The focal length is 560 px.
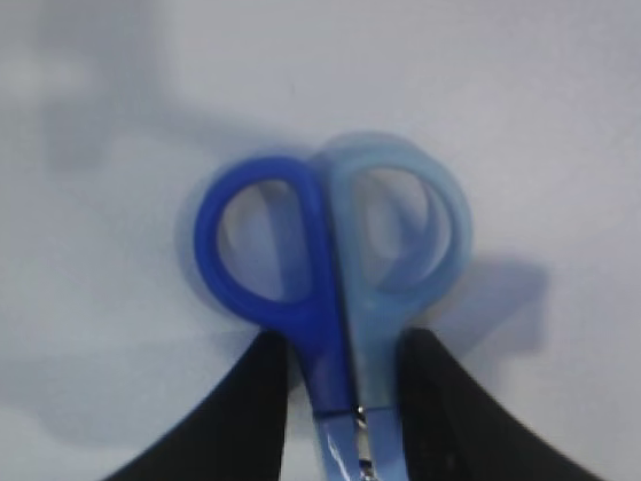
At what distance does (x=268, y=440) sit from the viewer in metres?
0.099

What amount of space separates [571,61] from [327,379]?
0.241 feet

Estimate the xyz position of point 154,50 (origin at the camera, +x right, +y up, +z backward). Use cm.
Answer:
(-2.9, 3.3, -9.7)

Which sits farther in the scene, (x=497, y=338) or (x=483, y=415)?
(x=497, y=338)

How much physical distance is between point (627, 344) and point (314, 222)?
7.2 cm

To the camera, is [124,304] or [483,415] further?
[124,304]

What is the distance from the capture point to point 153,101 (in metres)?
0.100

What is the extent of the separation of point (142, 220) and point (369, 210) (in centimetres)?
4.3

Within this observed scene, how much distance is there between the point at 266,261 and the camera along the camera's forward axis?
0.107 m

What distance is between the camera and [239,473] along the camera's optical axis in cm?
7.5

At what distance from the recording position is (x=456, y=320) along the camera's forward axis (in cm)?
11.6

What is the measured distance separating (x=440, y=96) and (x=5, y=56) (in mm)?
76

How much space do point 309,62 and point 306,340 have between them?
51mm

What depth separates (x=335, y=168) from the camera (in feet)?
0.326

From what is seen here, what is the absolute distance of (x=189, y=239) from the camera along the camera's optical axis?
10.9 cm

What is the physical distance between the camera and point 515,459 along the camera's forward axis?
0.241 ft

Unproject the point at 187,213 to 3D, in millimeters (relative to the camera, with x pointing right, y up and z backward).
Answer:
(-25, 5, -107)

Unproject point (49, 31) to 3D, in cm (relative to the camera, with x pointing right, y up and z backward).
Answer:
(-4.6, 3.5, -9.6)

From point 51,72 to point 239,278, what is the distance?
1.92 inches

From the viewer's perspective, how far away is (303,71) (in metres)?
0.099
